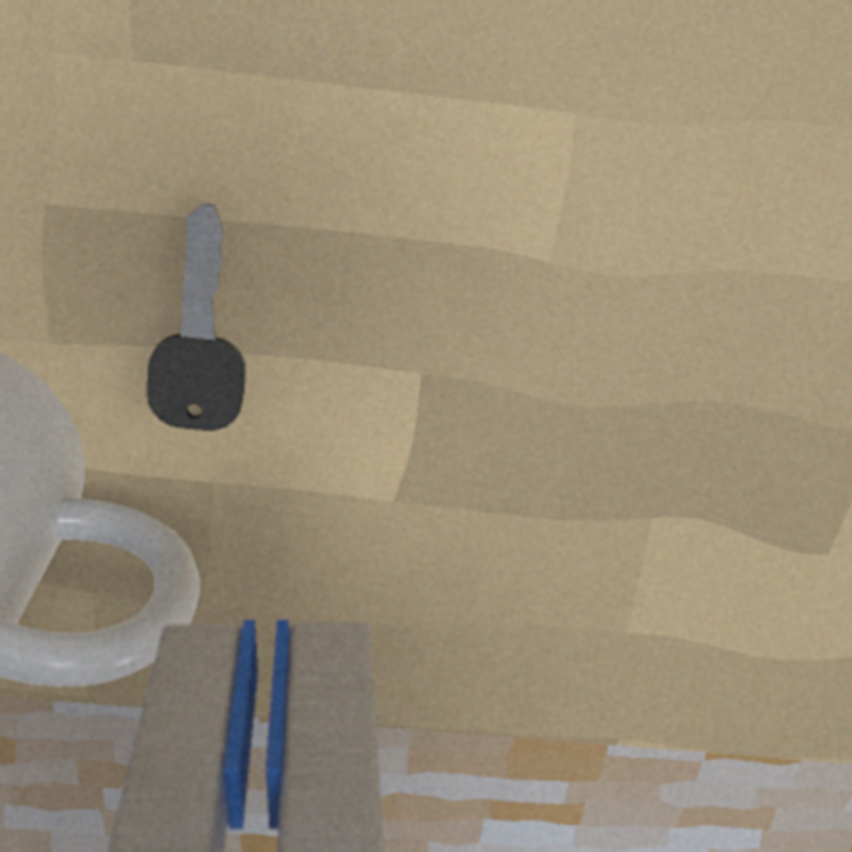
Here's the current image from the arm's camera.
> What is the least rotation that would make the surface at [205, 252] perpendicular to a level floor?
90 deg
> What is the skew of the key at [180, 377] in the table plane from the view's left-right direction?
81 deg
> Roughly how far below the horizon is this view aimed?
68 deg
